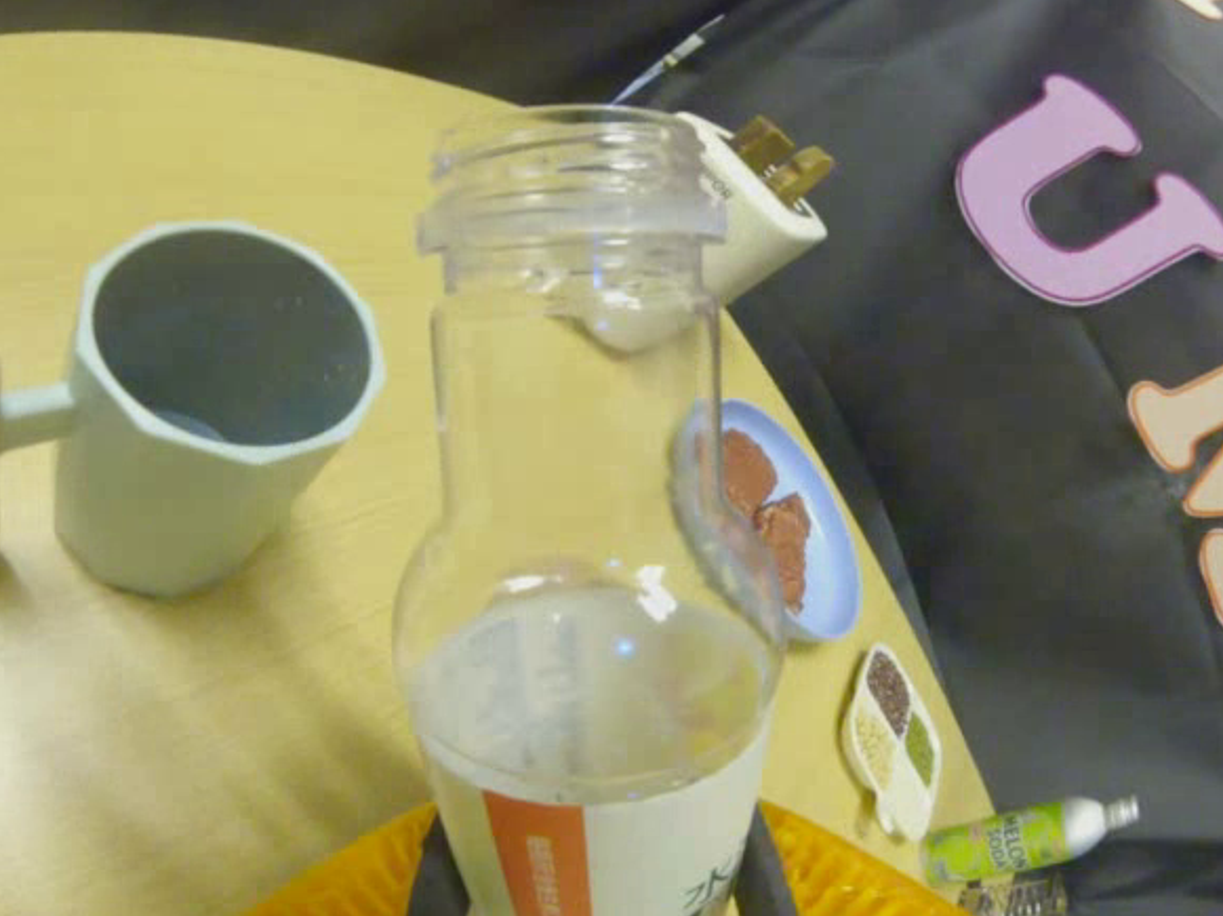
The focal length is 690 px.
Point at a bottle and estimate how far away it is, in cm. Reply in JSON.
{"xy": [588, 592], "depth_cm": 8.5}
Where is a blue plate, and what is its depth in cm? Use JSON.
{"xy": [821, 618], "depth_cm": 46.7}
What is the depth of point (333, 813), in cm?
19.8
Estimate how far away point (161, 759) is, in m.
0.169
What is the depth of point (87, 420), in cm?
11.4
